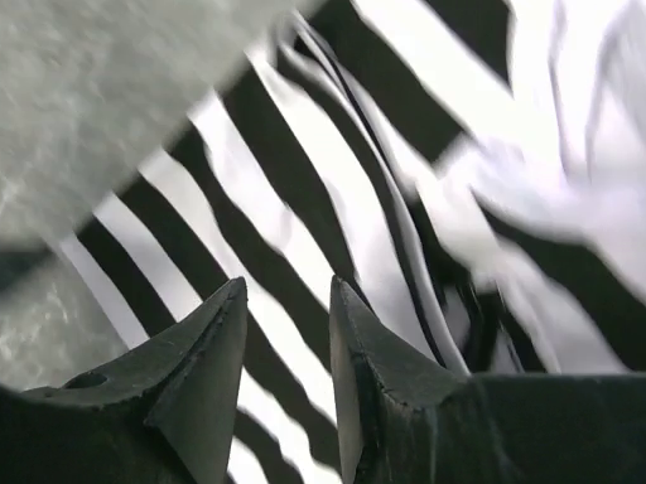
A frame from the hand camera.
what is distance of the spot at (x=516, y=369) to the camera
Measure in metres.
The camera is 0.191 m from the spot at (x=516, y=369).
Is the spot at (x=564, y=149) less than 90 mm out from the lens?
No
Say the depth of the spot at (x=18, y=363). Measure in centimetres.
Around 36.0 cm.
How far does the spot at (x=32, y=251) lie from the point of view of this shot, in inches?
Its depth is about 7.1 in.
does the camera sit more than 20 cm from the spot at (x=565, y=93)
No
